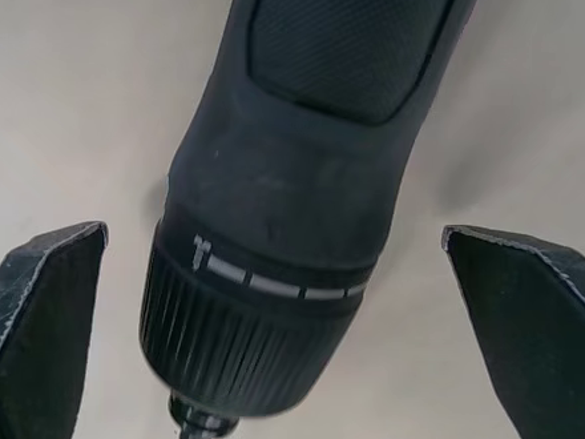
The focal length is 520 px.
<question>Could you tell me how far apart pixel [138, 85] and pixel [492, 166] really are?
Options: 3 cm | 7 cm | 2 cm</question>
<answer>7 cm</answer>
<question>Of pixel [79, 205] and pixel [563, 391], which is a longer way from the camera?
Options: pixel [79, 205] | pixel [563, 391]</question>
<answer>pixel [79, 205]</answer>
<question>Estimate how far from the lens pixel [246, 293] is.
Options: 8 cm | 5 cm</question>
<answer>8 cm</answer>
<question>In the actual world, pixel [79, 205] is how far from pixel [180, 237]?
Options: 4 cm | 6 cm</question>
<answer>4 cm</answer>
<question>I want to know how far pixel [138, 85] is from the camera.
Options: 10 cm | 5 cm | 32 cm | 18 cm</question>
<answer>10 cm</answer>
